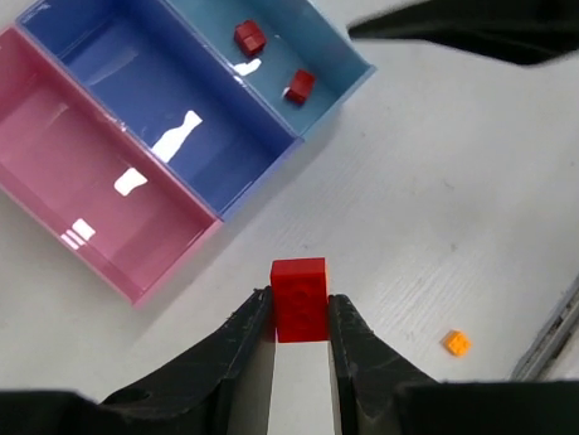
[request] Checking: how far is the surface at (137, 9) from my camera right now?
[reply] 35.5 cm
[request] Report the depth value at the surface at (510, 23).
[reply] 15.4 cm
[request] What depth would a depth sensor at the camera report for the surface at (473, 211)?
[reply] 43.0 cm
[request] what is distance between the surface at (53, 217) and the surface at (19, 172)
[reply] 4.2 cm
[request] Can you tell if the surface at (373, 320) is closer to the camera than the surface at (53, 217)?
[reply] no
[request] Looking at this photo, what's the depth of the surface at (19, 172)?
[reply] 35.3 cm
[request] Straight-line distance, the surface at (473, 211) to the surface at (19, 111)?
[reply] 36.5 cm
